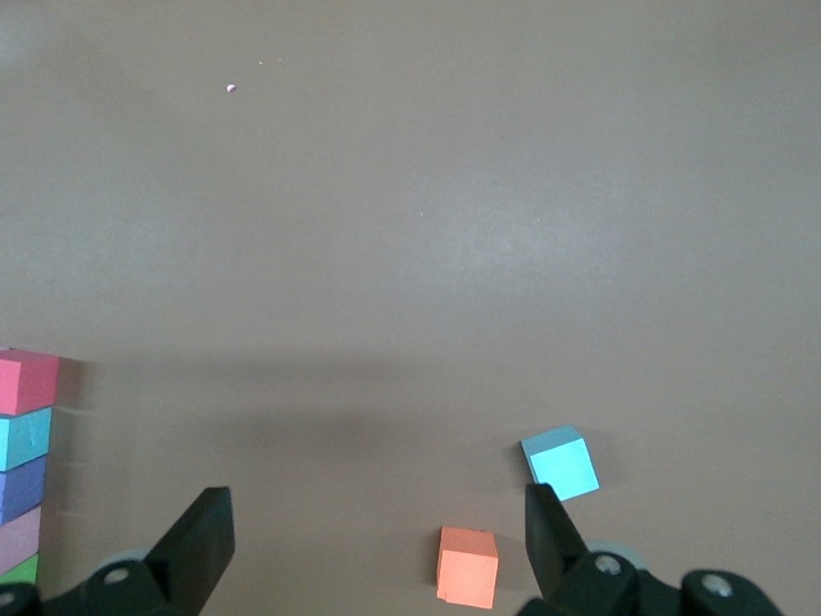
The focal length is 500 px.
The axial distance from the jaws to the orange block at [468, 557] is fourteen inches.
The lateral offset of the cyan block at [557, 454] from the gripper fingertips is seven inches right.
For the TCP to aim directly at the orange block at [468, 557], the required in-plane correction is three inches right and ten inches down.
